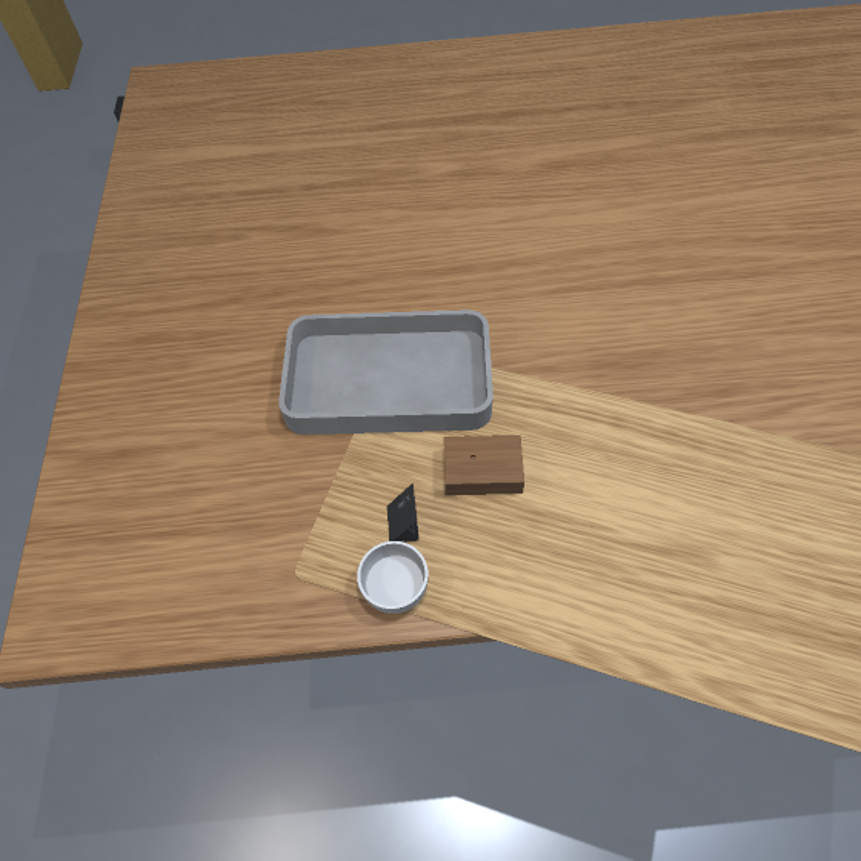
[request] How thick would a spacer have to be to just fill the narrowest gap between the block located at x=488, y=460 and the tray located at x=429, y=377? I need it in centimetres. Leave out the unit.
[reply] 2.3
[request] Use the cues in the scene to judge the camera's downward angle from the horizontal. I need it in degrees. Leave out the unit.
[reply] 58
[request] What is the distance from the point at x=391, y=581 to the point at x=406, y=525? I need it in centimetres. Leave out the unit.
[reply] 5.7
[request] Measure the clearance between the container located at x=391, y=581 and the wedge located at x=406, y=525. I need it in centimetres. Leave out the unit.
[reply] 1.0
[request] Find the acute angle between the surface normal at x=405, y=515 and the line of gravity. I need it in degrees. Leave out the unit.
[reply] 57
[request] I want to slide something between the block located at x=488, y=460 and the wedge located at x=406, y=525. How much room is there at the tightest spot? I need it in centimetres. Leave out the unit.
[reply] 3.2
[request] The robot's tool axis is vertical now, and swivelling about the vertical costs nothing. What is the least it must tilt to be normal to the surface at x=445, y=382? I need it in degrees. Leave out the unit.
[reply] 0
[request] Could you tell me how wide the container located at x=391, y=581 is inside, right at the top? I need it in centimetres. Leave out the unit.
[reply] 6.1
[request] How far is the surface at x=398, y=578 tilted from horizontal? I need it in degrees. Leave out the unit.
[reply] 0
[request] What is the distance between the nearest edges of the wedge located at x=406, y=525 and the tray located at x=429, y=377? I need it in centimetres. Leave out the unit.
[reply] 8.7
